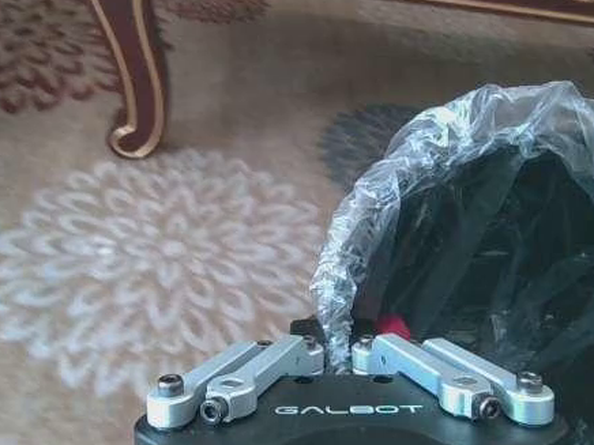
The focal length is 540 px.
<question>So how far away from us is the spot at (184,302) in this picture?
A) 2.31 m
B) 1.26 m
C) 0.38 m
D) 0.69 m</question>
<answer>D) 0.69 m</answer>
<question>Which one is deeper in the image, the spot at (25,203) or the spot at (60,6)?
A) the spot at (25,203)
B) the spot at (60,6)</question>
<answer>B) the spot at (60,6)</answer>
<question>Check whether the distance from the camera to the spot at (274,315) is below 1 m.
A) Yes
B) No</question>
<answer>A) Yes</answer>
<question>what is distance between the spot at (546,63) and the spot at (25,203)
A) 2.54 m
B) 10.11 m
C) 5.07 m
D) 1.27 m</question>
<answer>D) 1.27 m</answer>
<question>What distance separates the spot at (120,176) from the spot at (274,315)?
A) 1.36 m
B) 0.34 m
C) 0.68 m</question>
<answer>B) 0.34 m</answer>
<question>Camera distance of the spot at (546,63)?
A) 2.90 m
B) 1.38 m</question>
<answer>B) 1.38 m</answer>
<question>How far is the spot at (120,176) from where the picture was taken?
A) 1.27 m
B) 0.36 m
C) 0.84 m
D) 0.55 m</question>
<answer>C) 0.84 m</answer>
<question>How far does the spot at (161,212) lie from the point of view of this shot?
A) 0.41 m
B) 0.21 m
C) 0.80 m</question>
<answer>C) 0.80 m</answer>
